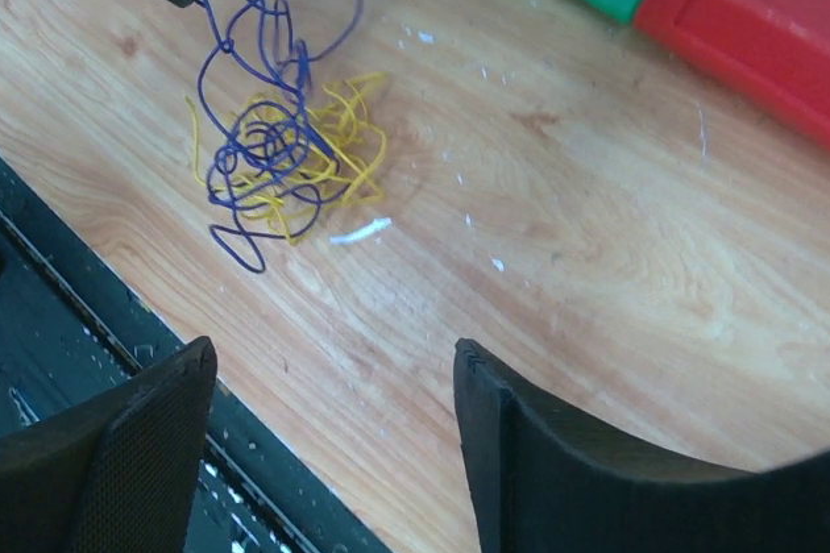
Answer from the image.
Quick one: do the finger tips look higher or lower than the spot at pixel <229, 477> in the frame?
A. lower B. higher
B
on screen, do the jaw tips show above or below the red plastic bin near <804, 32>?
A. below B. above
A
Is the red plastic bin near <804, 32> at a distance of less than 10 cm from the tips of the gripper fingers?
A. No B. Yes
A
